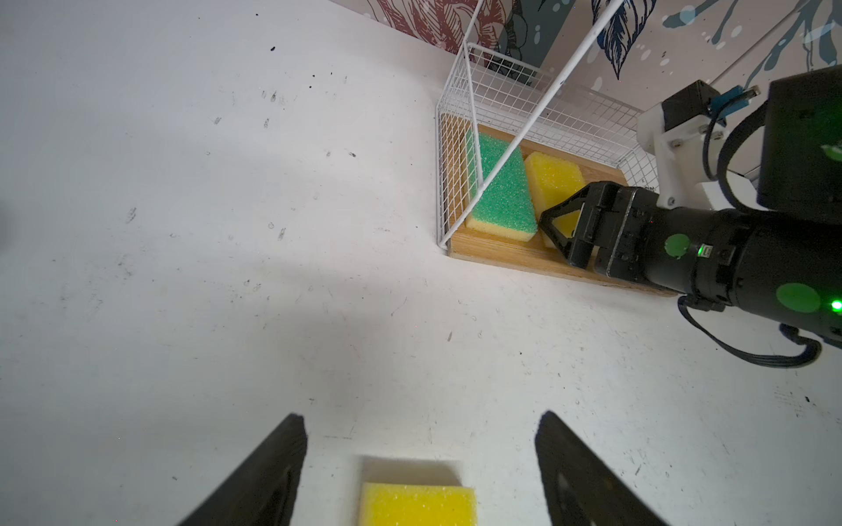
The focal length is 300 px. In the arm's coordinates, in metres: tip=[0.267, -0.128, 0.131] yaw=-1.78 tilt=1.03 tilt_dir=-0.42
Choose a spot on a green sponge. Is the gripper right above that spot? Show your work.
Green sponge: pixel (501, 214)
Where the gripper would land: (355, 436)
Gap right in the picture ≈ 0.114 m
Gap up in the picture ≈ 0.170 m
Picture right, in the arm's axes = (cos(yaw), sin(yaw)) = (cos(-1.78), sin(-1.78)) = (-0.208, -0.978)
Picture up, in the arm's axes = (-sin(yaw), cos(yaw)) = (0.978, -0.208)
Move = gap right × picture right + gap up × picture up = 0.114 × (-0.208, -0.978) + 0.170 × (0.978, -0.208) = (0.143, -0.147) m
Goal = tip + move = (0.267, -0.128) + (0.143, -0.147) = (0.410, -0.275) m
Distance to move = √(0.143² + (-0.147)²) = 0.205 m
Lined up (within 0.02 m)? 0.205 ≥ 0.02, so no
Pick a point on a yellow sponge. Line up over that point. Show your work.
Yellow sponge: pixel (393, 505)
Where the gripper would land: (355, 436)
Gap right in the picture ≈ 0.021 m
Gap up in the picture ≈ -0.032 m
Picture right, in the arm's axes = (cos(yaw), sin(yaw)) = (cos(-1.78), sin(-1.78)) = (-0.208, -0.978)
Picture up, in the arm's axes = (-sin(yaw), cos(yaw)) = (0.978, -0.208)
Move = gap right × picture right + gap up × picture up = 0.021 × (-0.208, -0.978) + (-0.032) × (0.978, -0.208) = (-0.036, -0.014) m
Goal = tip + move = (0.267, -0.128) + (-0.036, -0.014) = (0.231, -0.142) m
Distance to move = √((-0.036)² + (-0.014)²) = 0.039 m
Already lined up (within 0.02 m)? 0.039 ≥ 0.02, so no
